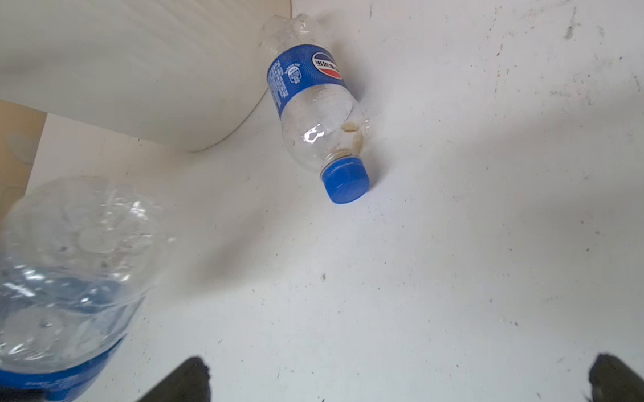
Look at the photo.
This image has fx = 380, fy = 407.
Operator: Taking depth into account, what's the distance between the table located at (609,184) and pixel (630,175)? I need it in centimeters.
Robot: 1.1
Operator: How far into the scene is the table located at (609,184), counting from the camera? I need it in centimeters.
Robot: 18.4
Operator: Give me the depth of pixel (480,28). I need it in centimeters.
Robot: 25.4
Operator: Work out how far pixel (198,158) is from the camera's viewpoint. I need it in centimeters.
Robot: 44.2
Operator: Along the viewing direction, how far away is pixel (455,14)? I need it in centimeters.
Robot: 27.0
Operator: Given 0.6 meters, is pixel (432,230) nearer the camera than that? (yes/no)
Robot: yes
